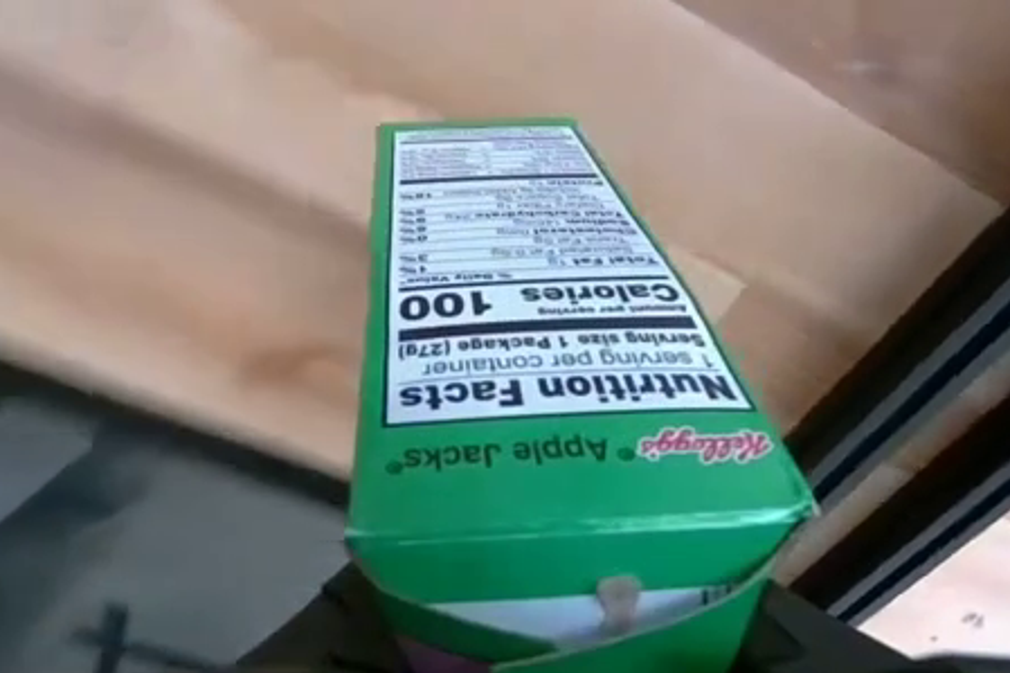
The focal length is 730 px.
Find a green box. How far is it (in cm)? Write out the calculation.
Pixel: (583, 498)
Edge pixels: (358, 451), (807, 486)
Size in pixels = sqrt((807 - 358)**2 + (486 - 451)**2) = 450 px
Real size ~ 3.8 cm
Distance from the camera = focal length * real size / size in pixels = 730 * 3.8 / 450 = 6.2 cm
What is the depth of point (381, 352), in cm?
7.7
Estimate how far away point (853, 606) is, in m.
0.288
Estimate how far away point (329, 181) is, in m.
0.208
